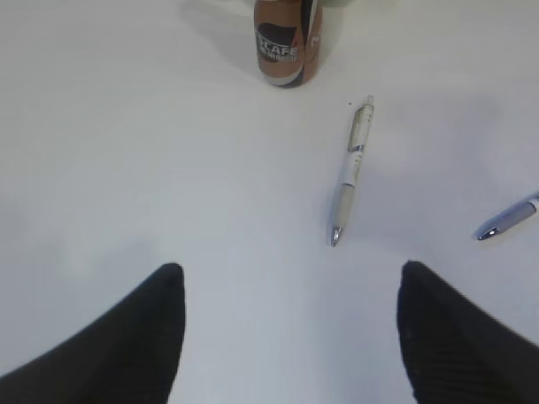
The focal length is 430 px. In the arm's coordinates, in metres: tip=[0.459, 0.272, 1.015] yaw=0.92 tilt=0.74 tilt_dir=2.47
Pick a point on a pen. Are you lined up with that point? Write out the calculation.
Pen: pixel (363, 120)
Spot straight below the gripper: (281, 329)
Error right in the picture: about 0.072 m
Error up in the picture: about 0.181 m
Picture right, in the arm's axes = (cos(yaw), sin(yaw)) = (cos(0.92), sin(0.92)) = (0.606, 0.796)
Picture up, in the arm's axes = (-sin(yaw), cos(yaw)) = (-0.796, 0.606)
Move = error right * picture right + error up * picture up = 0.072 * (0.606, 0.796) + 0.181 * (-0.796, 0.606) = (-0.100, 0.167) m
Goal = tip + move = (0.459, 0.272) + (-0.100, 0.167) = (0.359, 0.439) m
Length of the move = sqrt((-0.100)^2 + 0.167^2) = 0.195 m
Lined up (within 0.02 m)? 0.195 >= 0.02, so no
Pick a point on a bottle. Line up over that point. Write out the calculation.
Bottle: pixel (288, 11)
Spot straight below the gripper: (281, 329)
Error right in the picture: about 0.001 m
Error up in the picture: about 0.222 m
Picture right, in the arm's axes = (cos(yaw), sin(yaw)) = (cos(0.92), sin(0.92)) = (0.606, 0.796)
Picture up, in the arm's axes = (-sin(yaw), cos(yaw)) = (-0.796, 0.606)
Move = error right * picture right + error up * picture up = 0.001 * (0.606, 0.796) + 0.222 * (-0.796, 0.606) = (-0.176, 0.135) m
Goal = tip + move = (0.459, 0.272) + (-0.176, 0.135) = (0.283, 0.407) m
Length of the move = sqrt((-0.176)^2 + 0.135^2) = 0.222 m
Lined up to begin with (within 0.02 m)? 0.222 >= 0.02, so no
